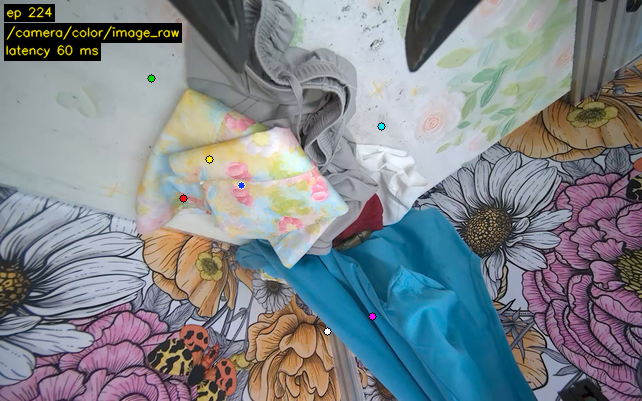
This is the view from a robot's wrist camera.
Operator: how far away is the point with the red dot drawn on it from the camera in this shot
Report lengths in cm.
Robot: About 37.0cm.
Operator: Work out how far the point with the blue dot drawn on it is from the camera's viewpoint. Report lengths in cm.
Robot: About 30.2cm.
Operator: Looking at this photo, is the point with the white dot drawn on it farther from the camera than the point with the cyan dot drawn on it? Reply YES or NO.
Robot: YES.
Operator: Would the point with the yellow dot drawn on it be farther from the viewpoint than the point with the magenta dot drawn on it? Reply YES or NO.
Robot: NO.
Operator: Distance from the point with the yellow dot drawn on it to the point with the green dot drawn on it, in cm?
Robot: About 10.6cm.
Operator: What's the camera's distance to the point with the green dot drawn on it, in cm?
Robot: About 25.6cm.
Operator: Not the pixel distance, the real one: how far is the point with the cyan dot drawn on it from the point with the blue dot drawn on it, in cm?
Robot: About 24.3cm.
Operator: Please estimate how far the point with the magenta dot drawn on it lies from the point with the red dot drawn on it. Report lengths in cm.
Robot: About 35.0cm.
